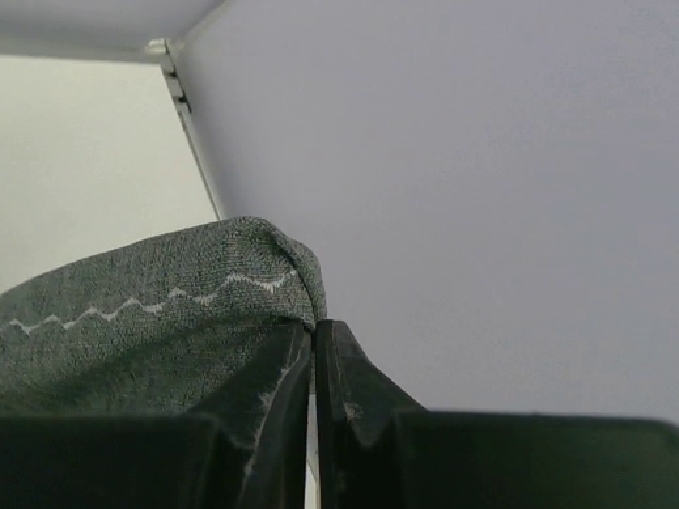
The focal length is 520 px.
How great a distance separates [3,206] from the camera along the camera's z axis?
0.39 metres

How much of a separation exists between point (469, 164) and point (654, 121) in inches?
5.42

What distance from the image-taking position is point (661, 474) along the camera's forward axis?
32 millimetres

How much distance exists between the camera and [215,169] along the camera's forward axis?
0.59 meters

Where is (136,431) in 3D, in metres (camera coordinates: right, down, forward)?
(-0.013, 0.011, 0.032)

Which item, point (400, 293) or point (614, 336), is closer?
point (614, 336)

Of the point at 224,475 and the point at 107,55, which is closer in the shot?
the point at 224,475

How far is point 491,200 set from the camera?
0.45 metres

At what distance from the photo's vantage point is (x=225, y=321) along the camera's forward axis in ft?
0.47

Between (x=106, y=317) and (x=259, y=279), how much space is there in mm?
50

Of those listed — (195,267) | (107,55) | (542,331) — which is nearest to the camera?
(195,267)

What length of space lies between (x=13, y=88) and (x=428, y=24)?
35.0 centimetres

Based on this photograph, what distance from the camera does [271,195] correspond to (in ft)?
1.87

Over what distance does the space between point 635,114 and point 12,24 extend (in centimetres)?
50.3

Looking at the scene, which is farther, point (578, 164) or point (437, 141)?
point (437, 141)

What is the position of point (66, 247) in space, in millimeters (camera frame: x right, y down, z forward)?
(-226, -5, 419)

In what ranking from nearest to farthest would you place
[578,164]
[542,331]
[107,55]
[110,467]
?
[110,467]
[578,164]
[542,331]
[107,55]

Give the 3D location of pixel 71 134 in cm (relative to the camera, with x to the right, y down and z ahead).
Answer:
(-23.7, -10.6, 45.0)

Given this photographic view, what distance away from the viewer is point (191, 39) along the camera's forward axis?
1.906 ft

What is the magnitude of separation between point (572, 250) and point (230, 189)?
14.31 inches

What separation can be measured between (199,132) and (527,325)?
1.325 ft

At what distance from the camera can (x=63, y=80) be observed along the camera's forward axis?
457mm

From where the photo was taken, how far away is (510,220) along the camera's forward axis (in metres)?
0.45
